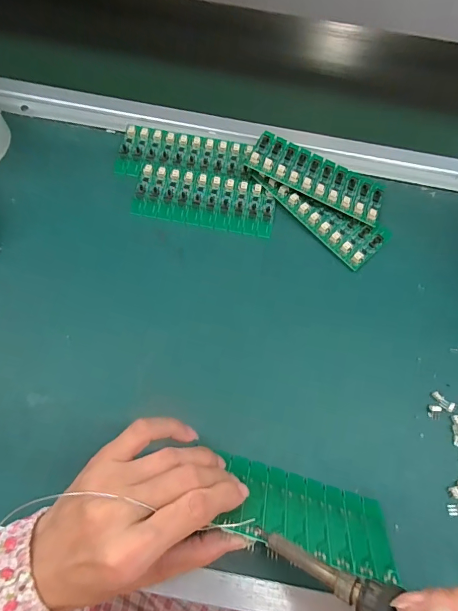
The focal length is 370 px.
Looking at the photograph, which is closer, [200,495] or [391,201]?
[200,495]

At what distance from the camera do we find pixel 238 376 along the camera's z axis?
309 millimetres

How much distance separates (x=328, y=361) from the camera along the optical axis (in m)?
0.316

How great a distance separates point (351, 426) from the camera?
0.973 ft

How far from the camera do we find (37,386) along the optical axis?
0.970 ft

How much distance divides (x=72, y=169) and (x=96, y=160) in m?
0.026

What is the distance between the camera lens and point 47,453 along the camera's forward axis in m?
0.275

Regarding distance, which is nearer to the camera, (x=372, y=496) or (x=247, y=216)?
(x=372, y=496)

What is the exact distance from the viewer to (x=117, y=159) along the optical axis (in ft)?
1.268

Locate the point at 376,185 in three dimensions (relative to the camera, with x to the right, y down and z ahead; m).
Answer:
(0.151, -0.123, 0.383)

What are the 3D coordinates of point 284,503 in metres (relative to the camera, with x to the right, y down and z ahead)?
(0.037, 0.131, 0.248)

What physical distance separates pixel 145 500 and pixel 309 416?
149 mm

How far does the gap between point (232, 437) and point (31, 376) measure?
0.166m

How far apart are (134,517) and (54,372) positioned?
151 mm

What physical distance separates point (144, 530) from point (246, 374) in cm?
14.5

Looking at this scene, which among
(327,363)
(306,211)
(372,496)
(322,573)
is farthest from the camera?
(306,211)

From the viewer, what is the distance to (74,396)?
29.5cm

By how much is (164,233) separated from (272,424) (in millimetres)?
199

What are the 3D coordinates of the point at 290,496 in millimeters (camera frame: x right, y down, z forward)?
(42, 130, 254)

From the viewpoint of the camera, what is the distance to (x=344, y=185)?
37.5cm

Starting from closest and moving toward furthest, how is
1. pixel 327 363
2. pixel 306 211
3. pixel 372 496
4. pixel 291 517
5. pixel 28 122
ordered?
pixel 291 517
pixel 372 496
pixel 327 363
pixel 306 211
pixel 28 122

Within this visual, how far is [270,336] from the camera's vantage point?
1.058 ft

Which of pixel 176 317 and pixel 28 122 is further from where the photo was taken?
pixel 28 122
